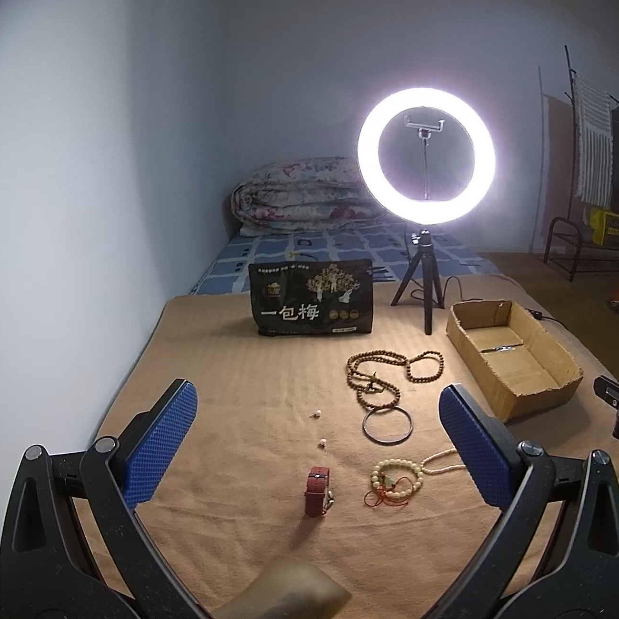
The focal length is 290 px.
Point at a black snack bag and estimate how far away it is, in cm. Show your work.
Position in the image: (311, 297)
Edge pixels: (250, 299), (373, 296)
Apparent size = sqrt((373 - 250)^2 + (299 - 296)^2) = 123 px
True size: about 23.5 cm
Depth = focal length * true size / apparent size = 290 * 23.5 / 123 = 55.4 cm
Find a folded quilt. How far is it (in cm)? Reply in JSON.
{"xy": [300, 194], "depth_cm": 122.2}
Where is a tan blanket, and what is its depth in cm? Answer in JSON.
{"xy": [228, 381], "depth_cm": 46.9}
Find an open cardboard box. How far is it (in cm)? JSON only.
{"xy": [512, 356], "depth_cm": 45.7}
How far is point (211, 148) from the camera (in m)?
1.034
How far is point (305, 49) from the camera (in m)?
1.246
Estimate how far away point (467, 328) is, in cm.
54.7
